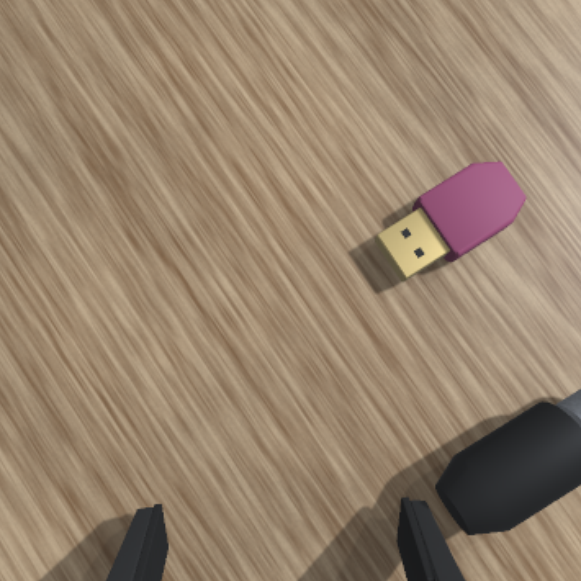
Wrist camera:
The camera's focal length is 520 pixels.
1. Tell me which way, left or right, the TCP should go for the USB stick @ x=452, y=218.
right
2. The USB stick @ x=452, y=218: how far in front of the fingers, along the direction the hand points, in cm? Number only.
3
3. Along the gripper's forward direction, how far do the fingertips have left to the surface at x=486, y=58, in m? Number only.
0.06
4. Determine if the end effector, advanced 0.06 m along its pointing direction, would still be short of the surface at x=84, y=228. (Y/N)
N
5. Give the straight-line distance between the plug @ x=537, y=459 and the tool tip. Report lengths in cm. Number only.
5
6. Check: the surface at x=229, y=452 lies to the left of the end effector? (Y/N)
Y
